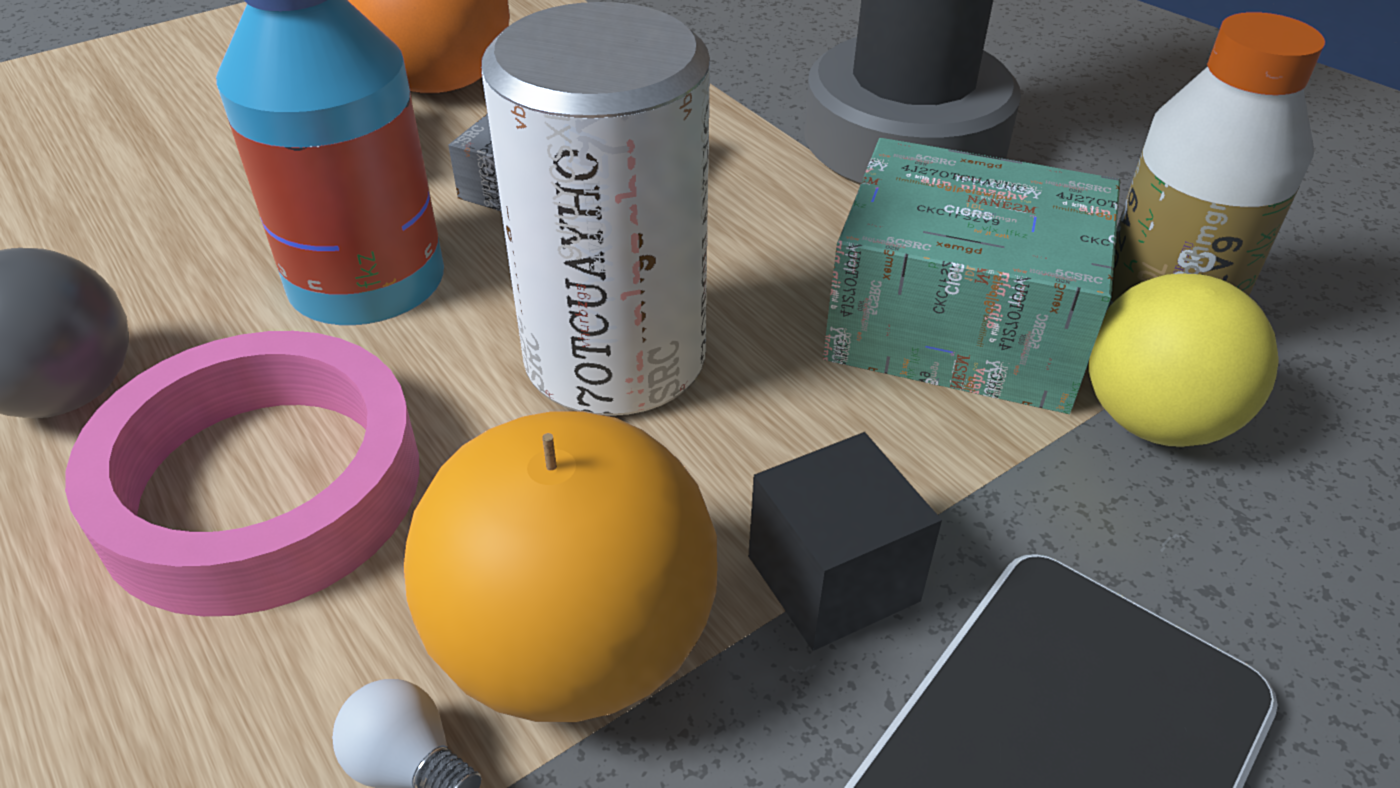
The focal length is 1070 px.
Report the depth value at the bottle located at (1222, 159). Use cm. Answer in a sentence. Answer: The photo places the bottle located at (1222, 159) at a depth of 33.9 centimeters.
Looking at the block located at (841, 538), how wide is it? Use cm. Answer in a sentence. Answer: Side to side, the width of the block located at (841, 538) is about 5.4 centimeters.
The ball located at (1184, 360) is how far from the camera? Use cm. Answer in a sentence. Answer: The z-distance from the camera to the ball located at (1184, 360) is 32.6 centimeters.
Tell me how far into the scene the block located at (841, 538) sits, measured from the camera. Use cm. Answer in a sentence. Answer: The block located at (841, 538) lies at roughly 28.5 centimeters from the camera.
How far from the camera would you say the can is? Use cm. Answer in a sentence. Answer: The distance from the camera to the can comes out to 30.5 centimeters.
